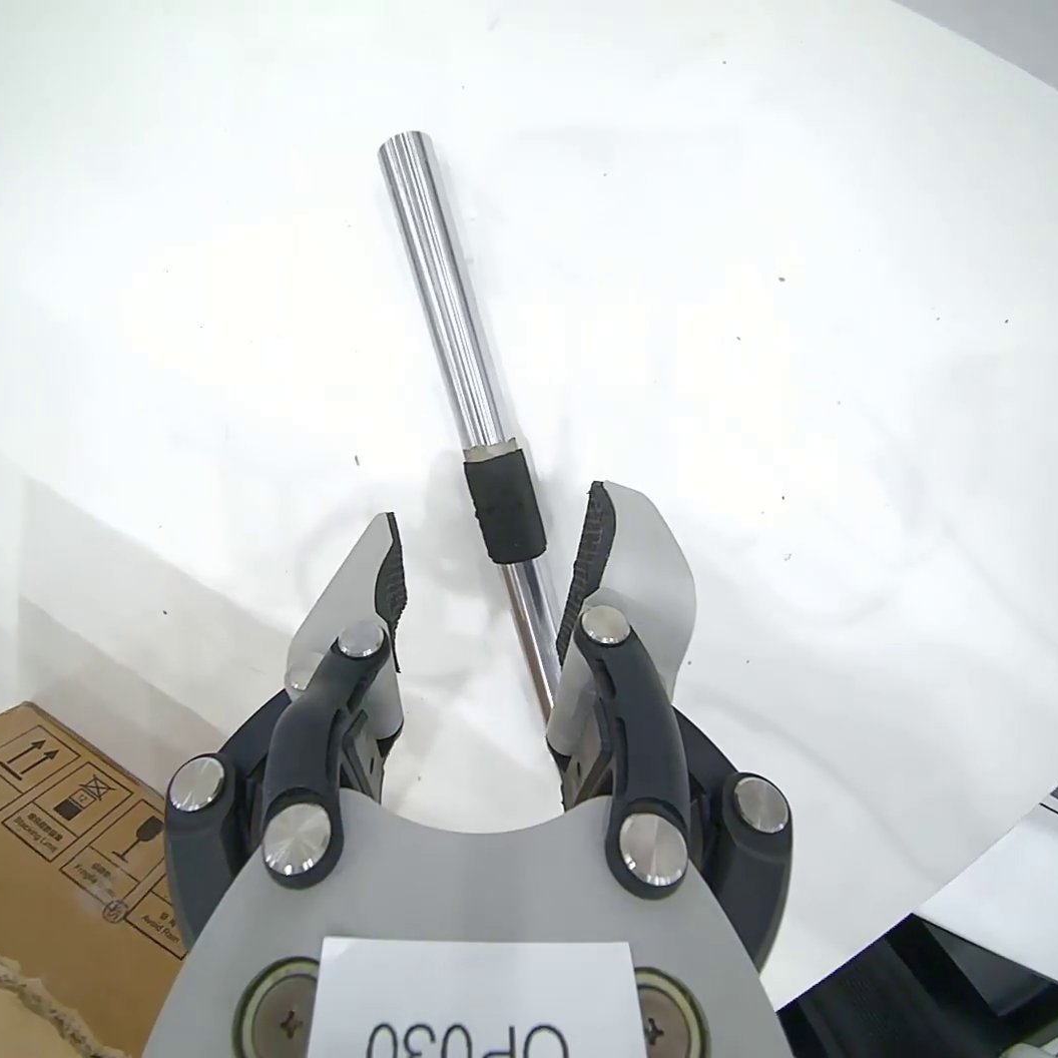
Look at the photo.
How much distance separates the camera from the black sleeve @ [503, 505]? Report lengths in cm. 14.0 centimeters
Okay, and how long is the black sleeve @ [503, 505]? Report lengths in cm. 3.6 centimeters
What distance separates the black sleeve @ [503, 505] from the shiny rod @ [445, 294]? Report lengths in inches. 2.4 inches
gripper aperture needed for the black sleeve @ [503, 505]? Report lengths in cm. 1.8 centimeters
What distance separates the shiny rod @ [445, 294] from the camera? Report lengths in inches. 5.2 inches
